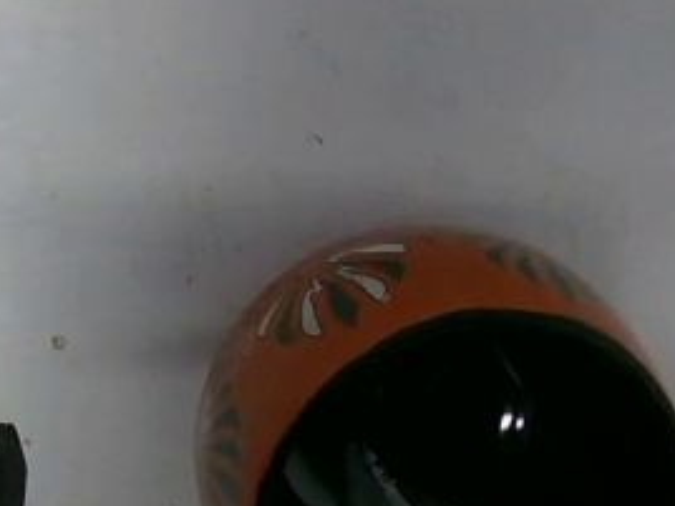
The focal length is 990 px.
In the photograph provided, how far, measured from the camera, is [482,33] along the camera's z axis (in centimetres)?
19.5

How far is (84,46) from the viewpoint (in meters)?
0.180

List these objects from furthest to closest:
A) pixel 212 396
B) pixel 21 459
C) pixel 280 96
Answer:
1. pixel 280 96
2. pixel 212 396
3. pixel 21 459

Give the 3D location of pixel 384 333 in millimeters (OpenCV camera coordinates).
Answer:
(7, 12, 146)

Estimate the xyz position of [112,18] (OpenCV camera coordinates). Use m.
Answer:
(-0.041, -0.043, 0.180)

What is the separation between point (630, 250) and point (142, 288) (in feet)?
0.332

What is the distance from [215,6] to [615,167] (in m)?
0.087

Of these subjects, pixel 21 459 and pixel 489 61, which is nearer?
pixel 21 459

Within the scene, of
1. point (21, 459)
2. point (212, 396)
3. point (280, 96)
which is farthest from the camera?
point (280, 96)

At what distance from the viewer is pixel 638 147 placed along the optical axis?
0.683ft

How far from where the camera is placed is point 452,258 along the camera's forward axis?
0.161m

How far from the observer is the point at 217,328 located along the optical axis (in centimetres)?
19.8

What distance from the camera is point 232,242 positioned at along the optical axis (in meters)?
0.195

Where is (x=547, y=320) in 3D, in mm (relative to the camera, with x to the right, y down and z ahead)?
(31, 10, 151)

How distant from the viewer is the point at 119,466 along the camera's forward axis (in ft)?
0.660

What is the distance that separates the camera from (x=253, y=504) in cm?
14.6

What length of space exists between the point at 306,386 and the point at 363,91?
0.228 ft

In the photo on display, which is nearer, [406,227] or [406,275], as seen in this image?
[406,275]

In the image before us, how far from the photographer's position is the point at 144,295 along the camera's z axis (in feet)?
0.635

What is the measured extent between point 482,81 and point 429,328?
69 mm

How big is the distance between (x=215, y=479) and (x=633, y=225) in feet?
0.346

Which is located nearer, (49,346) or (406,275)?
(406,275)

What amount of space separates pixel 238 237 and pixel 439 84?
4.9 cm
